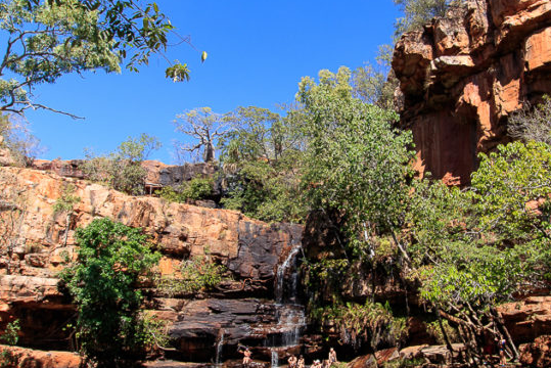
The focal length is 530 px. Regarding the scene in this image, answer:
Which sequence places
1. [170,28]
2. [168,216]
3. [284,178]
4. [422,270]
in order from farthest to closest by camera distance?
[284,178], [168,216], [422,270], [170,28]

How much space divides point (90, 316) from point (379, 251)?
13.6 metres

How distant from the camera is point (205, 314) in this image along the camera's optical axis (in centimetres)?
2716

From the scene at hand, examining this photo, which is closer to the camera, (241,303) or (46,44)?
(46,44)

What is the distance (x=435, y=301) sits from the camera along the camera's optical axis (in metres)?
19.0

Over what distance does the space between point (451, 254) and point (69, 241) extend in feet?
66.0

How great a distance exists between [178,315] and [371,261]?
32.5 feet

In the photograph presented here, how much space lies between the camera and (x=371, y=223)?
85.7ft

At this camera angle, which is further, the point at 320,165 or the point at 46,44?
the point at 320,165

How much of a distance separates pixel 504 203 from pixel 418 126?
21042 millimetres

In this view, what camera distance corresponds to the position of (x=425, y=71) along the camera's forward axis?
30.3 m

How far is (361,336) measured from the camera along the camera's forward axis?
24588mm

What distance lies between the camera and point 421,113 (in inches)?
1298

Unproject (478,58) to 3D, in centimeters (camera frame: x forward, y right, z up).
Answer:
(2781, 1099, 674)

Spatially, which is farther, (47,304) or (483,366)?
(47,304)

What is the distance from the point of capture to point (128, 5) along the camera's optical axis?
5519 millimetres

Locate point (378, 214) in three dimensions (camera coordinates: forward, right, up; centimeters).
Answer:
(2499, 496, -144)

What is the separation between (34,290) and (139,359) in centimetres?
558

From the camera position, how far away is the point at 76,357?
78.8 feet

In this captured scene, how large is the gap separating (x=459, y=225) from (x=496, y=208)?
997cm

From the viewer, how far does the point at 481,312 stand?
55.9 ft

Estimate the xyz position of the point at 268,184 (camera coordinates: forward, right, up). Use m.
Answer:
(37.73, -0.38, -0.04)

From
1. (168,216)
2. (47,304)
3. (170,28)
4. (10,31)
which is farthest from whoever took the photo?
(168,216)
